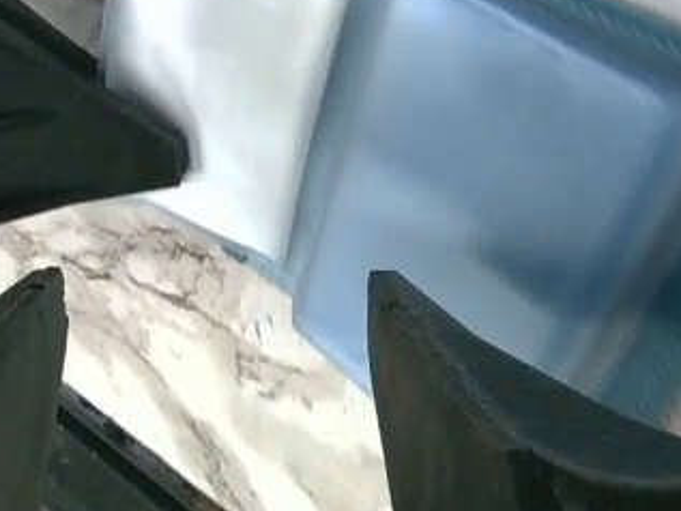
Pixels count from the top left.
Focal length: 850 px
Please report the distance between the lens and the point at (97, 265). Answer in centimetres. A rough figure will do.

The distance from the camera to the point at (97, 265) is 29cm.

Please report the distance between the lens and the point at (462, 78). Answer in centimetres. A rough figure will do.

The distance from the camera to the point at (462, 78) is 15cm.

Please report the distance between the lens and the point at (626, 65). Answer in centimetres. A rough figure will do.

The distance from the camera to the point at (626, 65) is 13cm.

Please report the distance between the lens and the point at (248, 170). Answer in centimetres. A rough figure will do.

The distance from the camera to the point at (248, 170) is 21cm.

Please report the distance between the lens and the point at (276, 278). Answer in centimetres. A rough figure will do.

The distance from the camera to the point at (276, 278) is 22cm.

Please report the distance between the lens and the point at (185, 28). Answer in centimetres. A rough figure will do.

The distance from the camera to the point at (185, 28) is 19cm.

